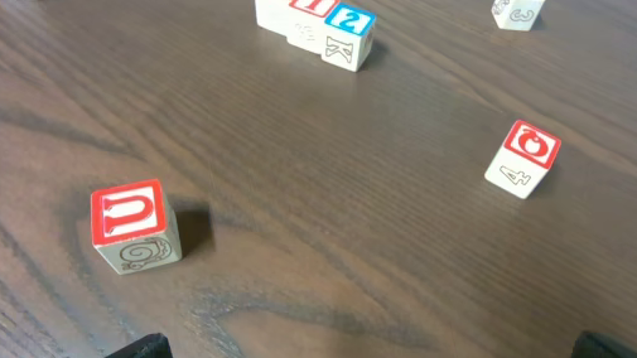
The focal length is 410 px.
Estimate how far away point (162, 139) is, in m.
0.24
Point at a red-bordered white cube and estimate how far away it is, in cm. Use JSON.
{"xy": [309, 25], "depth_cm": 28.9}
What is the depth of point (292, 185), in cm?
23.8
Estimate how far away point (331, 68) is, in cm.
29.8
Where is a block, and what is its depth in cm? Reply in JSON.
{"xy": [135, 231], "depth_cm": 17.8}
